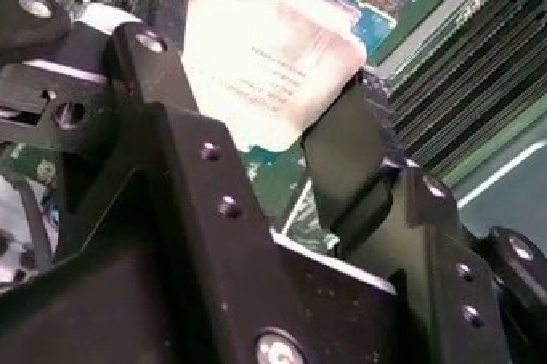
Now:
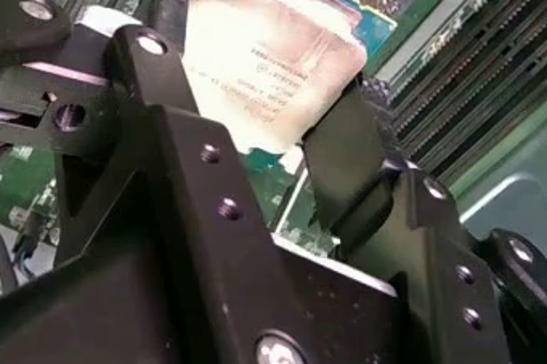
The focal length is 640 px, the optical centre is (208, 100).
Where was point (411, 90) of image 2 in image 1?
[443, 54]
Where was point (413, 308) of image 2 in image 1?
on the gripper
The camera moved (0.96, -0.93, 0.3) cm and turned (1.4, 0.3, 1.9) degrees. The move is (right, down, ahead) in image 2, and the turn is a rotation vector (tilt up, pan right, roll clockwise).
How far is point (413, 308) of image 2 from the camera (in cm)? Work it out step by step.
In image 1: it moves with the camera, so can't triangulate
Depth by eye ~ 8.7 cm
